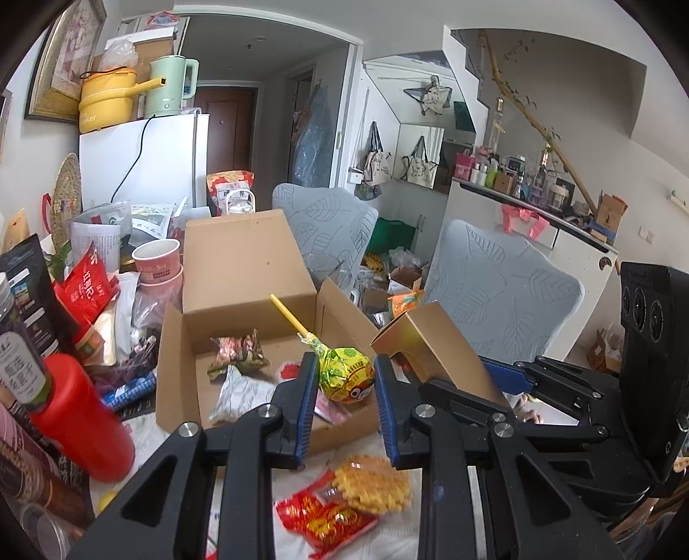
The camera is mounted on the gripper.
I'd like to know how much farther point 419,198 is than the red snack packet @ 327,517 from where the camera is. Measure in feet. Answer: 6 feet, approximately.
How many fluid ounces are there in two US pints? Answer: Two US pints make 32 US fluid ounces.
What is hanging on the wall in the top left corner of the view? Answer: A framed picture
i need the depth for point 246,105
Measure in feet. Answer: Approximately 9 feet.
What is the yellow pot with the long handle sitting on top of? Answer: A white fridge-like appliance
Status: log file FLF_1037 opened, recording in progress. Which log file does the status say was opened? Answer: The log file that was opened is FLF_1037.
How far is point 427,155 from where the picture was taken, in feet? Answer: Estimated at 7 feet.
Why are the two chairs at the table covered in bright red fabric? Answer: They aren't red; they're pale blue-grey.
